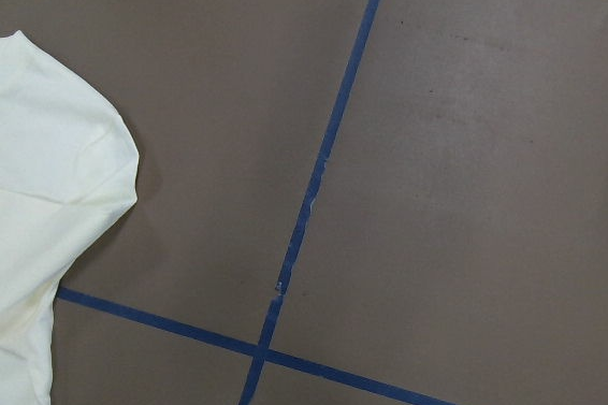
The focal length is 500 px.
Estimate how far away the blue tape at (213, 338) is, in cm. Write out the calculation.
Actual span ≈ 17.9 cm
Edge pixels: (57, 291), (253, 351)
Span in pixels = √((253 − 57)² + (351 − 291)²) = 205 px
Depth = focal length × actual span ÷ span in pixels = 500 × 17.9 ÷ 205 = 43.7 cm
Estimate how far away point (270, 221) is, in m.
0.435
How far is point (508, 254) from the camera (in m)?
0.427
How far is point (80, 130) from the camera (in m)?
0.452
